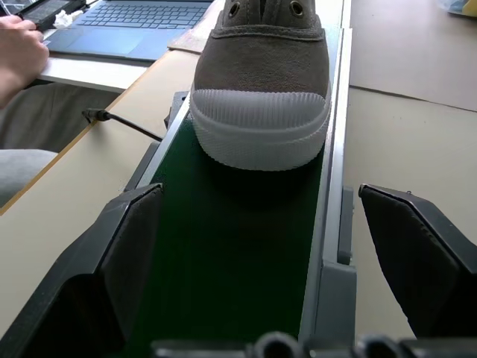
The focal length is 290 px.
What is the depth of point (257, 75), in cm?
12.1
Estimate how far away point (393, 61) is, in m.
0.297
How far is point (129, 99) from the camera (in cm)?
28.6
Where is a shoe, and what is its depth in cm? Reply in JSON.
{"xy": [261, 91], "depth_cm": 11.7}
